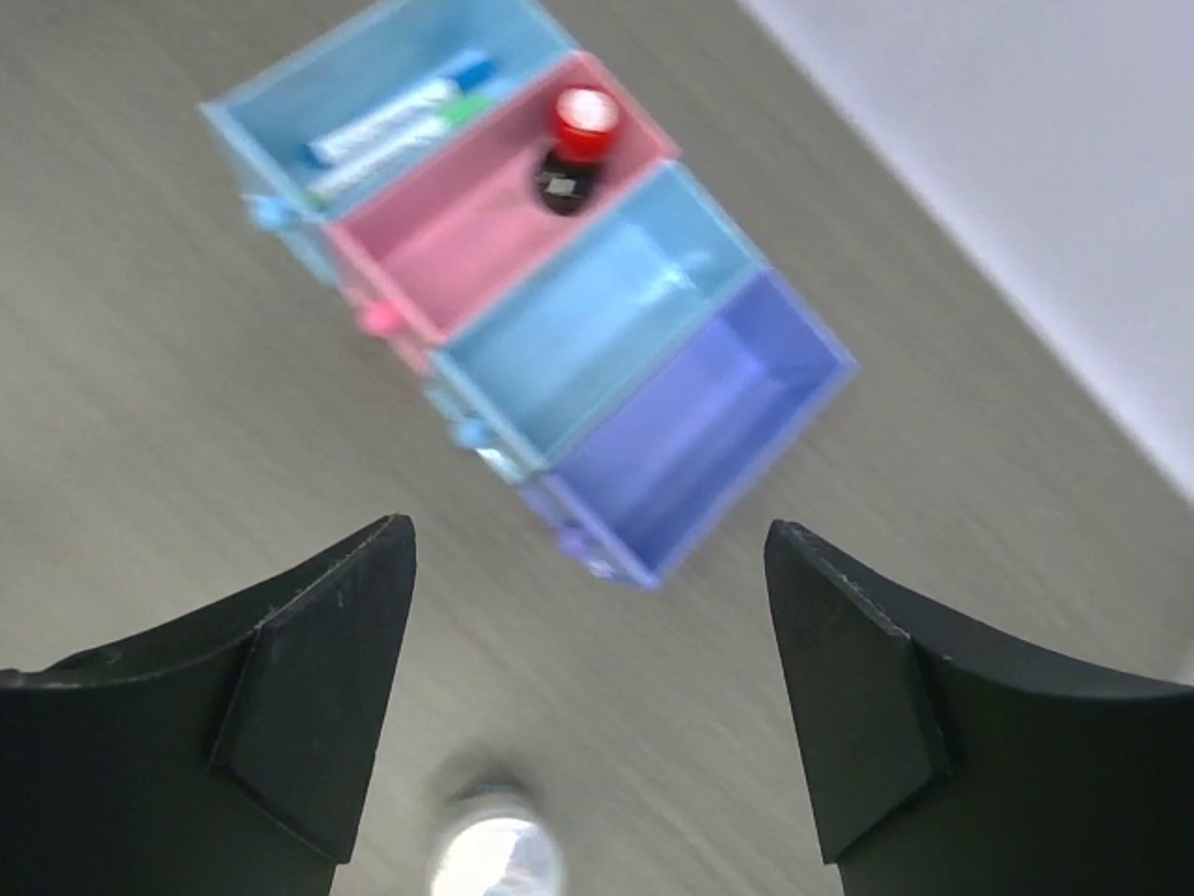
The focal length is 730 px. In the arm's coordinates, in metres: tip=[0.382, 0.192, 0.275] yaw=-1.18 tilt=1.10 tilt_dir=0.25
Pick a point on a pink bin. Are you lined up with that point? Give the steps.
Pink bin: at (450, 238)
Going straight down, the gripper lands at: (463, 573)
Offset right in the picture ≈ -0.017 m
Offset up in the picture ≈ 0.188 m
Picture right, in the arm's axes = (cos(yaw), sin(yaw)) = (cos(-1.18), sin(-1.18)) = (0.381, -0.925)
Picture up, in the arm's axes = (-sin(yaw), cos(yaw)) = (0.925, 0.381)
Move = offset right × picture right + offset up × picture up = -0.017 × (0.381, -0.925) + 0.188 × (0.925, 0.381) = (0.167, 0.087) m
New position = tip + move = (0.382, 0.192) + (0.167, 0.087) = (0.549, 0.279) m
Distance to move = √(0.167² + 0.087²) = 0.188 m
Lined up (within 0.02 m)? 0.188 ≥ 0.02, so no
